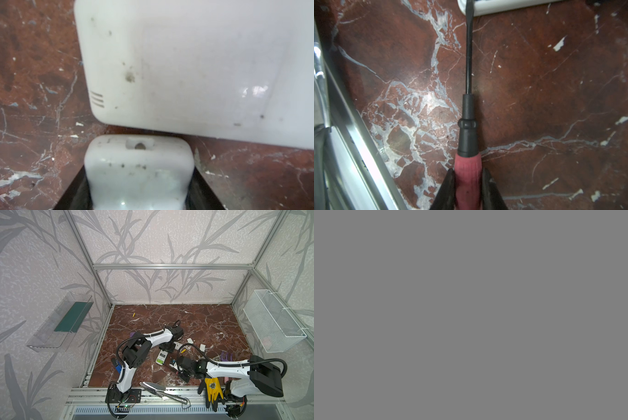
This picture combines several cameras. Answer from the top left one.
### How far left/right must the TCP travel to sit in line with the white remote control at pixel (139,162) (millimeters)? No need to be exact.
Left: 1 mm

